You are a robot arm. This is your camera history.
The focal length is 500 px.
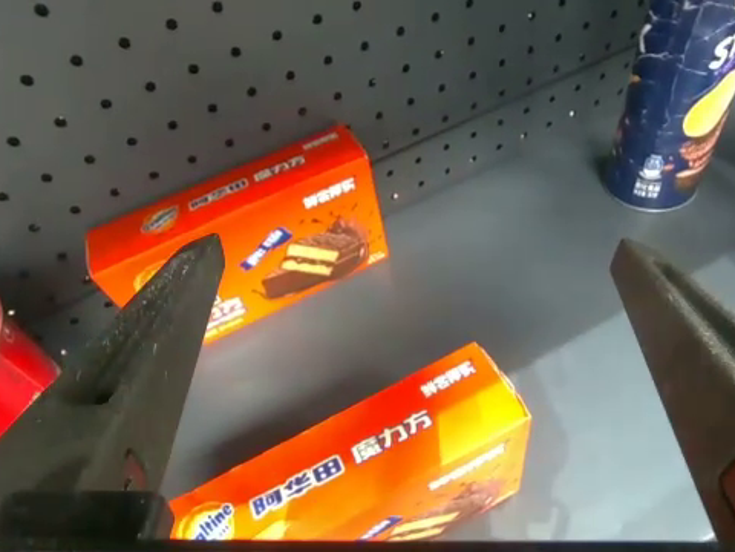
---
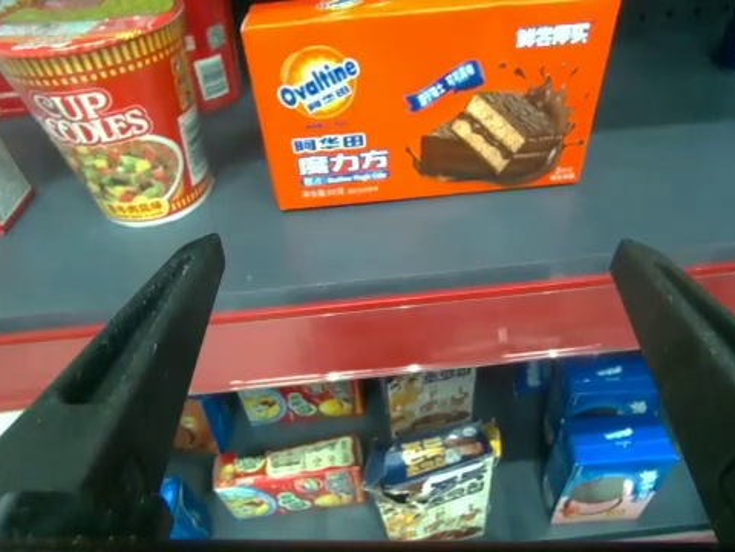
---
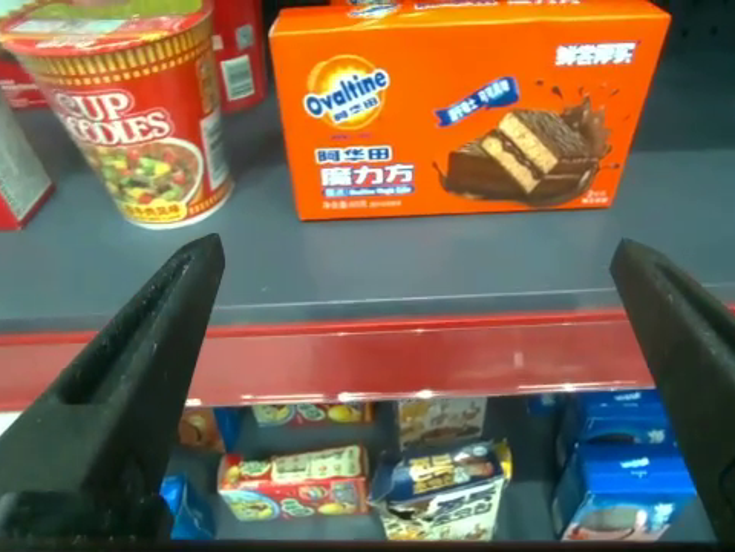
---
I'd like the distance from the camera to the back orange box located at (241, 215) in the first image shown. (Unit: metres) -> 0.300 m
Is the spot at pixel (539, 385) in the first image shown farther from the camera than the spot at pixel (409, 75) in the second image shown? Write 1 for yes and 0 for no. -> 1
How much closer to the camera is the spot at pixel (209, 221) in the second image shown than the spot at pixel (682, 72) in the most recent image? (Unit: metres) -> 0.116 m
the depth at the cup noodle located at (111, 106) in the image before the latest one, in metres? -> 0.238 m
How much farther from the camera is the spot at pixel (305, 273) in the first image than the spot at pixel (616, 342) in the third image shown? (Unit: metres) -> 0.126 m
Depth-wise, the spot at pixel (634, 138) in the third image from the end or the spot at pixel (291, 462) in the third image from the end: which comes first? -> The spot at pixel (291, 462) in the third image from the end
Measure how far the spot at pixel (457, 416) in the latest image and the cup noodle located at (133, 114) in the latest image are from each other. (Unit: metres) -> 0.485 m
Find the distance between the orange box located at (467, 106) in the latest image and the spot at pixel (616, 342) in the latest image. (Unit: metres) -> 0.130 m
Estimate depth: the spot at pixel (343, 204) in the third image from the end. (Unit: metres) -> 0.328 m
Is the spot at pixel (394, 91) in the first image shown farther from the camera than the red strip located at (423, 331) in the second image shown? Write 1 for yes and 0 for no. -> 1
